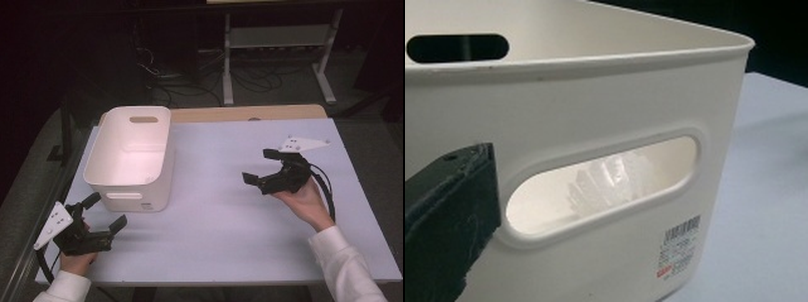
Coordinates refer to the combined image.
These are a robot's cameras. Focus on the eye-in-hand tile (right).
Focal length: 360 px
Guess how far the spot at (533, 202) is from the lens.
29.1 cm
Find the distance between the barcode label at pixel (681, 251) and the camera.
20.0 cm
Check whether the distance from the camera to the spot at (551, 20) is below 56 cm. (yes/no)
yes
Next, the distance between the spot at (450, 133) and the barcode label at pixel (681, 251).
14.2 cm
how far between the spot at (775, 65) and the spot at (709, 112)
111.6 cm
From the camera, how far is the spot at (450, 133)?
10.4 cm
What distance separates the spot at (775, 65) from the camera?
111.9 cm
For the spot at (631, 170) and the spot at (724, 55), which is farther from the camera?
the spot at (631, 170)
